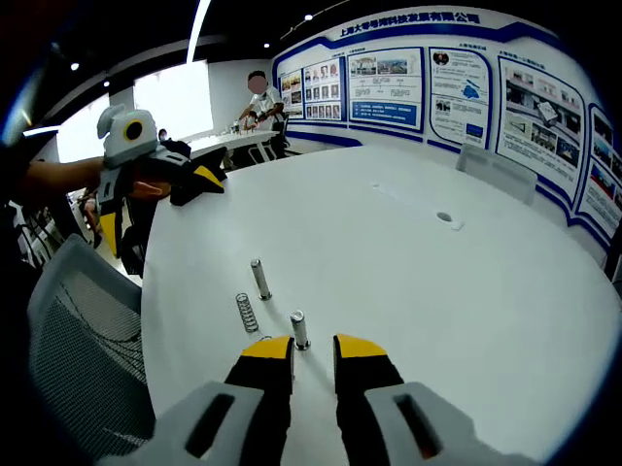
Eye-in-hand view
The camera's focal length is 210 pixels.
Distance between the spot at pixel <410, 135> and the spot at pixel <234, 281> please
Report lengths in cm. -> 237.9 centimeters
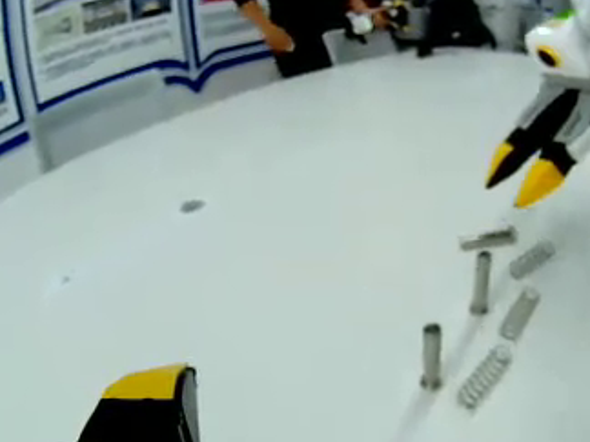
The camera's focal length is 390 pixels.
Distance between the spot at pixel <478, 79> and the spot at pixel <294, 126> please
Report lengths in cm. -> 62.8 centimeters
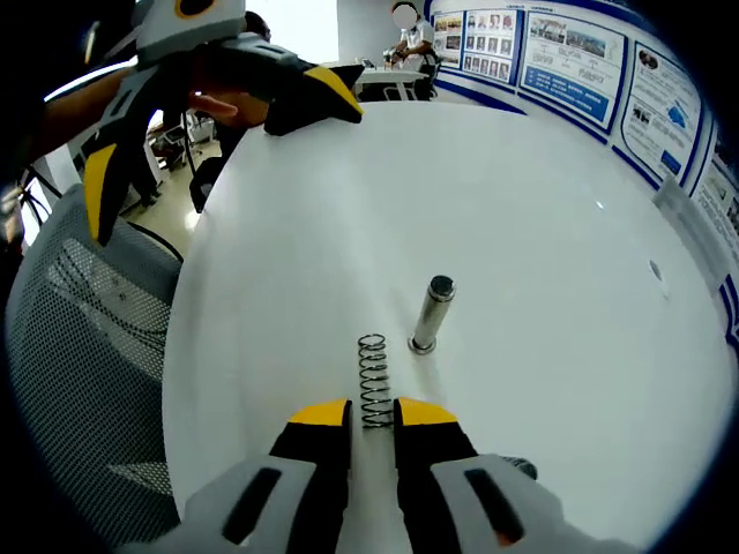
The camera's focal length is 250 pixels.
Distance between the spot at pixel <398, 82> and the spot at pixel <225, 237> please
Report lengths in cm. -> 205.2 centimeters
